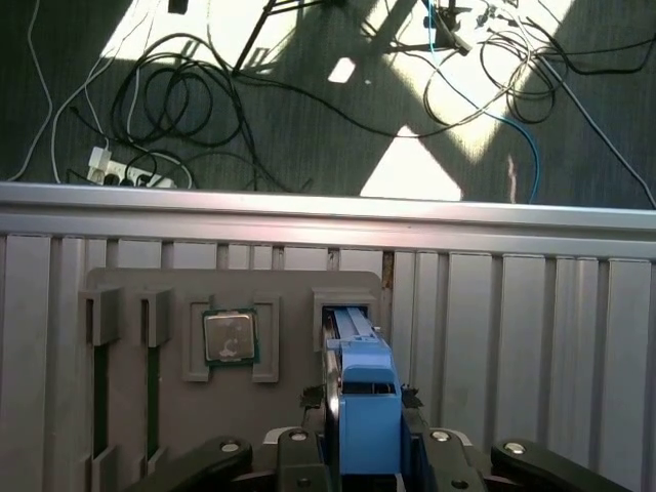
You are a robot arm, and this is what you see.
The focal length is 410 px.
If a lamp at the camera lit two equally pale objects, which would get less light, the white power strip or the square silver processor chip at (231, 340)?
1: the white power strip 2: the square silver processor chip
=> 1: the white power strip
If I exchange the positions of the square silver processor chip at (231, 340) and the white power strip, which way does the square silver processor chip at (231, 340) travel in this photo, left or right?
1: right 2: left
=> 2: left
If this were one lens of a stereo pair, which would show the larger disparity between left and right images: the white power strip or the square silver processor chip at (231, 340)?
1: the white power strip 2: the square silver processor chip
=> 2: the square silver processor chip
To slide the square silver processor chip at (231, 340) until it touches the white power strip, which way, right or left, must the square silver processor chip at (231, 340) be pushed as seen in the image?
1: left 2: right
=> 1: left
